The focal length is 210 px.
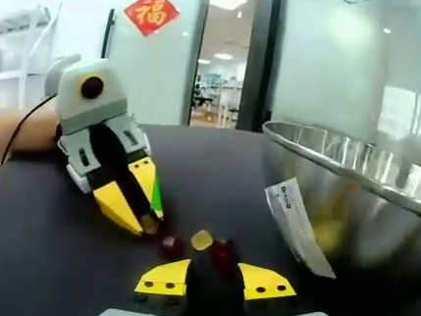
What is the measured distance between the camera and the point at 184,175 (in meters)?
0.259

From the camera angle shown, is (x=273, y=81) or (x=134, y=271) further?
(x=273, y=81)

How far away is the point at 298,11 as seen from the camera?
1.908ft

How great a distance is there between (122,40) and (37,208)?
65.30 inches

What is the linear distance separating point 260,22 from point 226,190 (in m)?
0.783

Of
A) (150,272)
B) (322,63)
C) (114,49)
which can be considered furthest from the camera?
(114,49)

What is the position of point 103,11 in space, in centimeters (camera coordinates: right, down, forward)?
(-88.6, -122.4, 122.7)

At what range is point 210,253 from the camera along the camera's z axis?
0.130 metres

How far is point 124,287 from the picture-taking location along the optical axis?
0.090 meters

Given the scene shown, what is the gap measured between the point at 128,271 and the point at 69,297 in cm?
4.2

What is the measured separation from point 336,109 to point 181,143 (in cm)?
45.5

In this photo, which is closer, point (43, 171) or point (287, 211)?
point (287, 211)

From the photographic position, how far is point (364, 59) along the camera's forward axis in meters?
0.400

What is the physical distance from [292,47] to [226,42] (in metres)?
1.202

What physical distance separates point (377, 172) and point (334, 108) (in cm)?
45.8

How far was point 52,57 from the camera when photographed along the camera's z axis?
1249 mm

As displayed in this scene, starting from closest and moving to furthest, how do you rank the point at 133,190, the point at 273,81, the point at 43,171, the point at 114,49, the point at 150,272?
the point at 150,272, the point at 133,190, the point at 43,171, the point at 273,81, the point at 114,49

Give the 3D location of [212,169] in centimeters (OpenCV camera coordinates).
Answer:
(0.3, 1.6, 29.5)

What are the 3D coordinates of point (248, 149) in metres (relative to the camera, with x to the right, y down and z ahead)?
(0.085, -0.021, 0.457)

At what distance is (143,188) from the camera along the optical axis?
152mm

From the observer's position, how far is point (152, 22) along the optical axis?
1354 mm

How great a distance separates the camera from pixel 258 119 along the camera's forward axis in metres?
0.812

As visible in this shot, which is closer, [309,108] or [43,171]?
[43,171]
